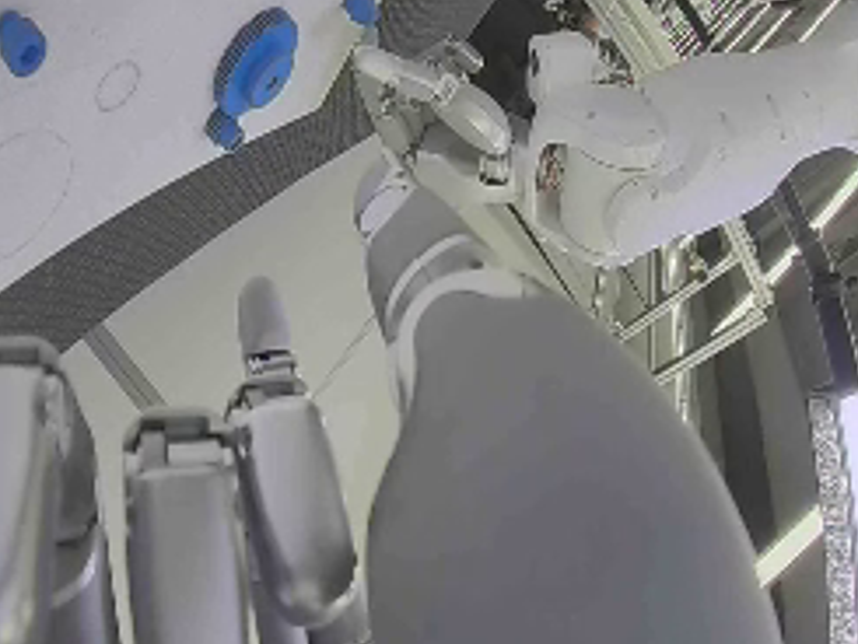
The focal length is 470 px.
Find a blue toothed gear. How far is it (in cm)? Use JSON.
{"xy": [253, 68], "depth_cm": 25.1}
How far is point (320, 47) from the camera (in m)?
0.33
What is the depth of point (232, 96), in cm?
25.7
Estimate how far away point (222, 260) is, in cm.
116.2
